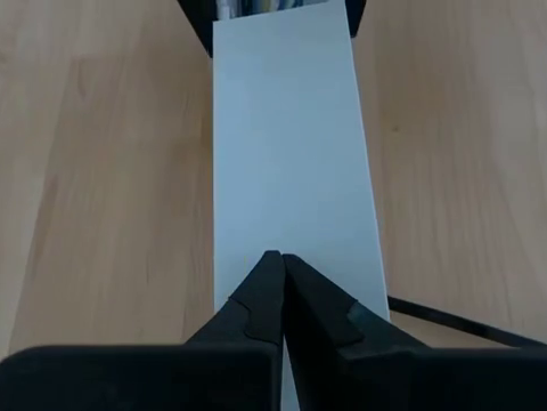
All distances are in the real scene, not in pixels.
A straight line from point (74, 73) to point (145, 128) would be 2.7 inches long.
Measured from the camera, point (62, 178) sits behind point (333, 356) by 5.2 inches.
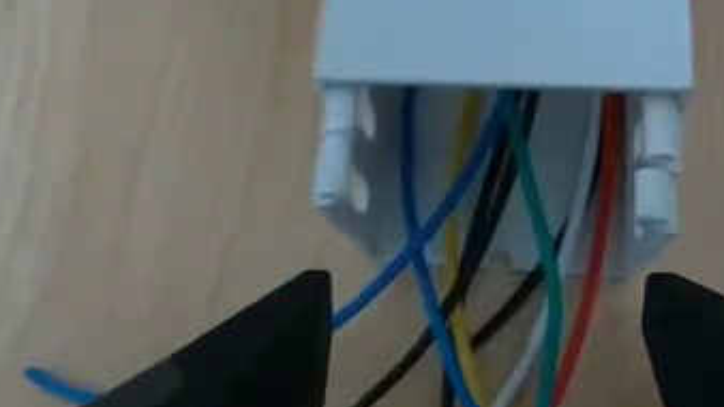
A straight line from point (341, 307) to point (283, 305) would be 1.8 inches long.
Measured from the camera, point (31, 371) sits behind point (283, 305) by 2.1 inches.
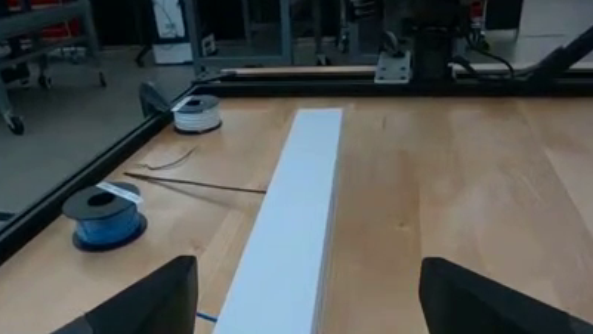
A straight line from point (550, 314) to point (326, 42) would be 140.0 inches long.
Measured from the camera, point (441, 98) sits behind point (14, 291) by 13.4 inches.
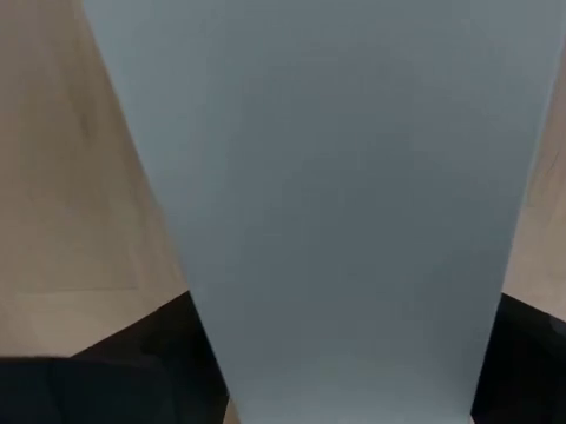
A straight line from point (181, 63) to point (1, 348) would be 5.6 inches long.
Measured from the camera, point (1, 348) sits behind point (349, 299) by 2.8 inches.
